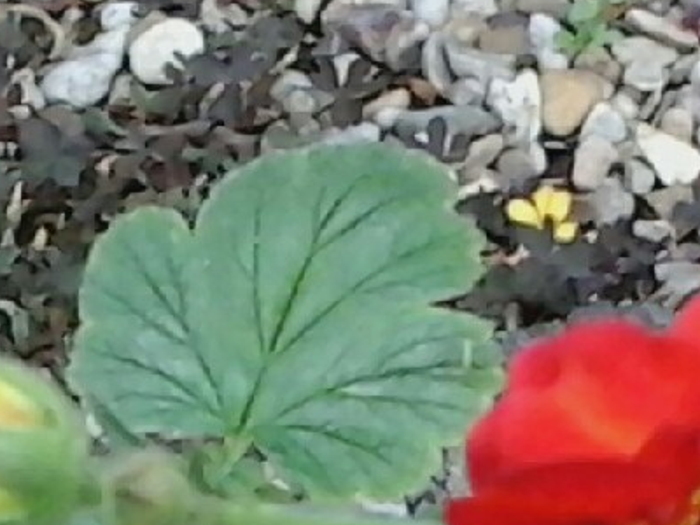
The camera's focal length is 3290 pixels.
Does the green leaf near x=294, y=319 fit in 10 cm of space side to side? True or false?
true
